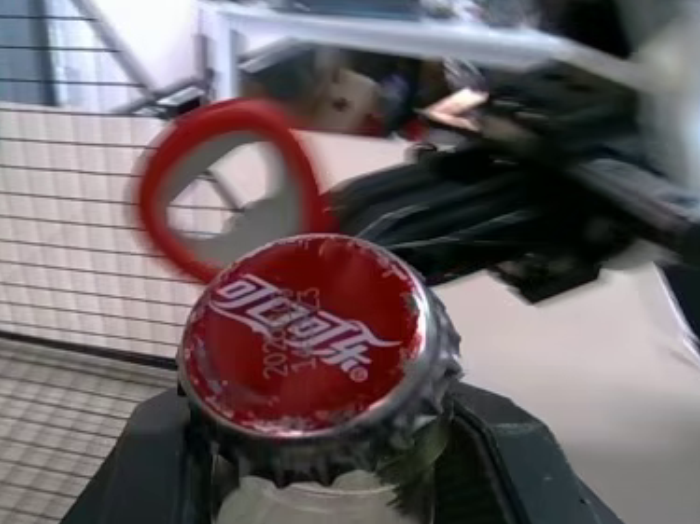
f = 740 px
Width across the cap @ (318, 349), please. about 3.0cm
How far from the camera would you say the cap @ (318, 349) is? about 8.3cm
